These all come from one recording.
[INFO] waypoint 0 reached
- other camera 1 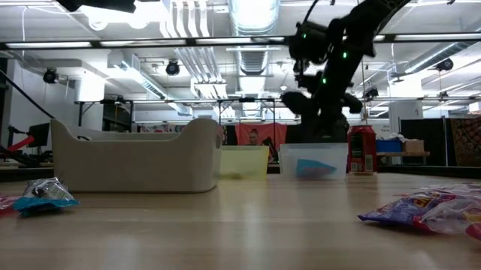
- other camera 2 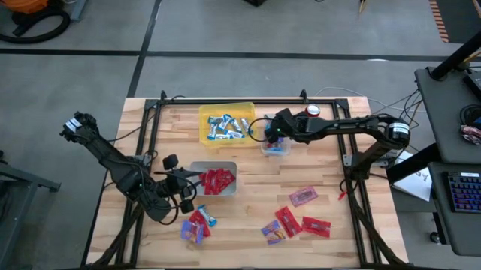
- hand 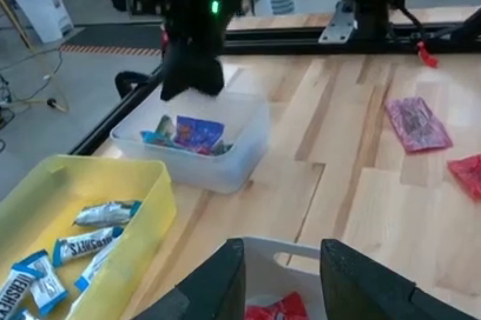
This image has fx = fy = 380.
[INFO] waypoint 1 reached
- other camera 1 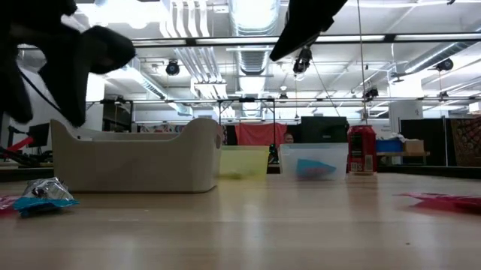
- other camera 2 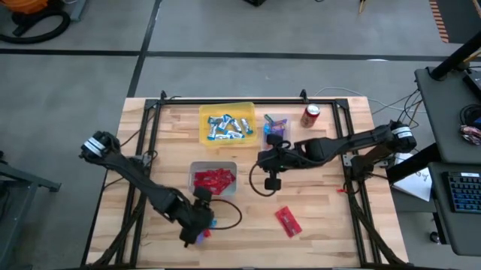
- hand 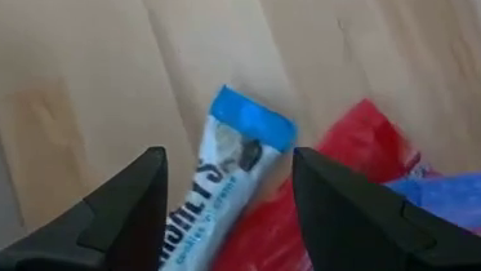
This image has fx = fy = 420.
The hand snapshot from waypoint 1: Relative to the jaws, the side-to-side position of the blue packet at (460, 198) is 78 mm right.
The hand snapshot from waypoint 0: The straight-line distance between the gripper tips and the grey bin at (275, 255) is 209 mm.
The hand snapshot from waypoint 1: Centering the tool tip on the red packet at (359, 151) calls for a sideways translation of 54 mm right.
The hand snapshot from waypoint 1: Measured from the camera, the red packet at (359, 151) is 161 mm away.
